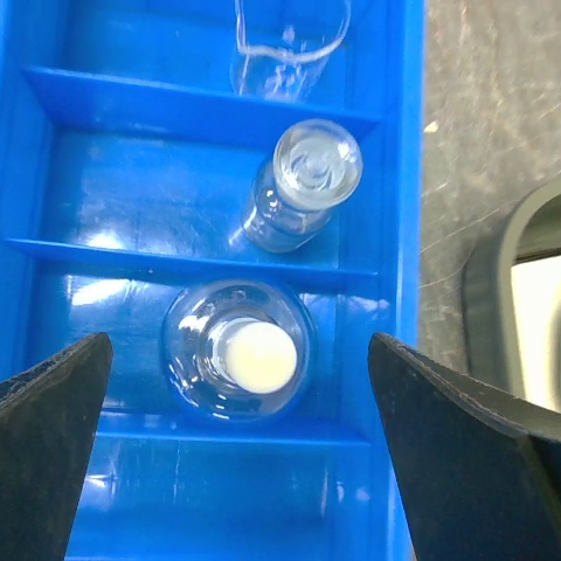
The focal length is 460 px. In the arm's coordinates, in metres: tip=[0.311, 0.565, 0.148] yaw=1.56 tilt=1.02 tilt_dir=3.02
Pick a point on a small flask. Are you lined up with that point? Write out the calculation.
Small flask: pixel (312, 172)
Going straight down, the gripper lands at: (229, 345)
Gap right in the image ≈ 0.037 m
Gap up in the image ≈ 0.072 m
Image right, in the arm's axes = (cos(yaw), sin(yaw)) = (cos(1.56), sin(1.56)) = (0.011, 1.000)
Image up, in the arm's axes = (-sin(yaw), cos(yaw)) = (-1.000, 0.011)
Move = gap right · image right + gap up · image up = 0.037 · (0.011, 1.000) + 0.072 · (-1.000, 0.011) = (-0.072, 0.038) m
Target = tip + move = (0.311, 0.565) + (-0.072, 0.038) = (0.239, 0.603) m
Distance to move = √((-0.072)² + 0.038²) = 0.081 m
Lined up (within 0.02 m)? 0.081 ≥ 0.02, so no
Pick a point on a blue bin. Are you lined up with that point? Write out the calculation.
Blue bin: pixel (112, 151)
Going straight down, the gripper lands at: (229, 345)
Gap right in the image ≈ -0.055 m
Gap up in the image ≈ 0.116 m
Image right, in the arm's axes = (cos(yaw), sin(yaw)) = (cos(1.56), sin(1.56)) = (0.011, 1.000)
Image up, in the arm's axes = (-sin(yaw), cos(yaw)) = (-1.000, 0.011)
Move = gap right · image right + gap up · image up = -0.055 · (0.011, 1.000) + 0.116 · (-1.000, 0.011) = (-0.117, -0.054) m
Target = tip + move = (0.311, 0.565) + (-0.117, -0.054) = (0.194, 0.511) m
Distance to move = √((-0.117)² + (-0.054)²) = 0.129 m
Lined up (within 0.02 m)? 0.129 ≥ 0.02, so no
